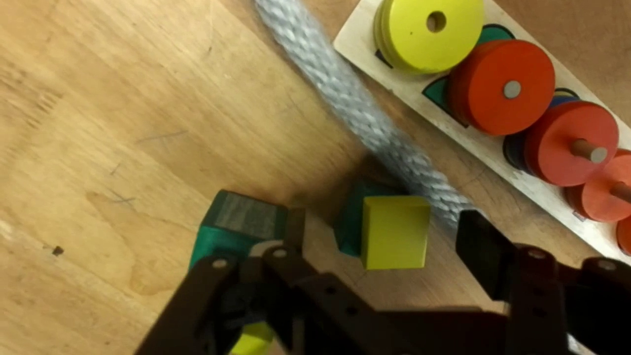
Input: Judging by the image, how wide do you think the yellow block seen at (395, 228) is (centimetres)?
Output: 2.8 cm
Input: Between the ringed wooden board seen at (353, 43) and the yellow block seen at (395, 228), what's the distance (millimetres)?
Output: 80 mm
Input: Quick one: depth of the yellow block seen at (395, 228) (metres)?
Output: 0.153 m
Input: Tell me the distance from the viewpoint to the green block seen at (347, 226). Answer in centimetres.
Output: 17.0 cm
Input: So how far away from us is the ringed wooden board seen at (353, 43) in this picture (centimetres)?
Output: 15.2 cm
